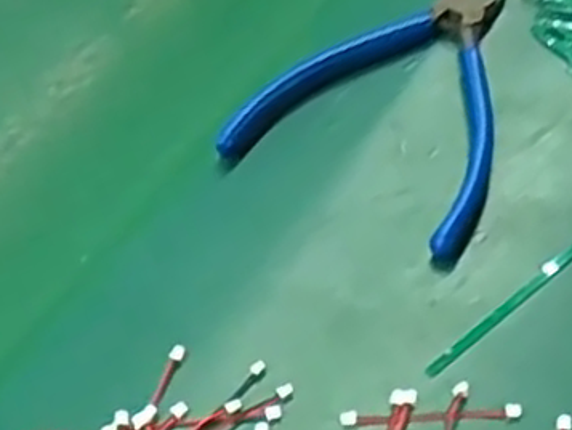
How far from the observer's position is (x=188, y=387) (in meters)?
0.35

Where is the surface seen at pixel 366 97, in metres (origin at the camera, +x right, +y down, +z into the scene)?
(0.033, -0.048, 0.425)

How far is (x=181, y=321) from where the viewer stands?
37.0 cm

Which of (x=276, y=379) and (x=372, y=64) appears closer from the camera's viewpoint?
(x=276, y=379)

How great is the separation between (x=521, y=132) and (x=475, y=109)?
0.02 m

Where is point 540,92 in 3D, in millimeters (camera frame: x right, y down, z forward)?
(104, -50, 419)

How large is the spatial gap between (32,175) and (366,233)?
1.457 ft

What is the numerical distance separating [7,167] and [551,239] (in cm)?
48.0

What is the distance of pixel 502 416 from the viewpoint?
0.33 meters

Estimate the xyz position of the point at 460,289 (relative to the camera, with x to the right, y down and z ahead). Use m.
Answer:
(0.062, 0.026, 0.365)

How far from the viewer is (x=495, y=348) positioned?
13.57 inches

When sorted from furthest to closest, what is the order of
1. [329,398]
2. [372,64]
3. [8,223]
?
[8,223]
[372,64]
[329,398]

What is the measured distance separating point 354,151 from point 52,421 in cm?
15.1

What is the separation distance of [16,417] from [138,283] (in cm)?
6.2

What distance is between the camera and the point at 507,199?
387 millimetres

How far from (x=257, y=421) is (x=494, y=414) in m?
0.08

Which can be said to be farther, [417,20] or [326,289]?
[417,20]

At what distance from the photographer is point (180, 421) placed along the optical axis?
0.34 meters

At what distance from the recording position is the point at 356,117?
419mm

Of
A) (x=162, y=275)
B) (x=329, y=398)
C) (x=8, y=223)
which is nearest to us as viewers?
(x=329, y=398)

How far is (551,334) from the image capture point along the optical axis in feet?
1.13

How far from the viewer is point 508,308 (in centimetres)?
35.2

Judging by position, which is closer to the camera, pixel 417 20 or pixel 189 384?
pixel 189 384
